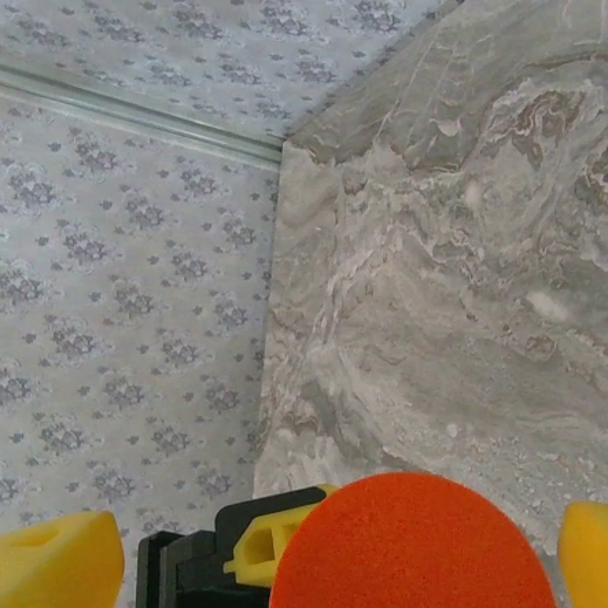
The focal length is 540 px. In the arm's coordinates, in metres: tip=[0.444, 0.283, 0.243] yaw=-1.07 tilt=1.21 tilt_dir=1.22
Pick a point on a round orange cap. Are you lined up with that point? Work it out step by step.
Round orange cap: at (415, 570)
Where the gripper would land if it went straight down: (402, 531)
Offset right in the picture ≈ 0.003 m
Offset up in the picture ≈ -0.007 m
Picture right, in the arm's axes = (cos(yaw), sin(yaw)) = (cos(-1.07), sin(-1.07)) = (0.480, -0.877)
Picture up, in the arm's axes = (-sin(yaw), cos(yaw)) = (0.877, 0.480)
Move = offset right * picture right + offset up * picture up = 0.003 * (0.480, -0.877) + (-0.007) * (0.877, 0.480) = (-0.005, -0.006) m
New position = tip + move = (0.444, 0.283) + (-0.005, -0.006) = (0.439, 0.277) m
Length of the move = sqrt((-0.005)^2 + (-0.006)^2) = 0.008 m
Lined up (within 0.02 m)? 0.008 < 0.02, so yes
